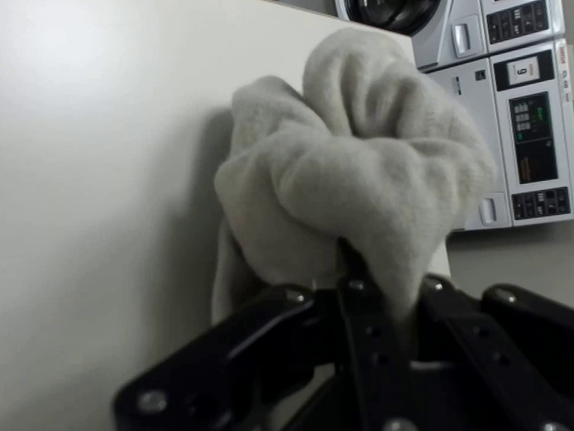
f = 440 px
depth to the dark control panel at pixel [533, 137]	1.79 m
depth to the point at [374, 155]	0.14 m
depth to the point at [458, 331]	0.10 m
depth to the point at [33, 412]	0.15 m
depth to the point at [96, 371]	0.17 m
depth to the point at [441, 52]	1.88 m
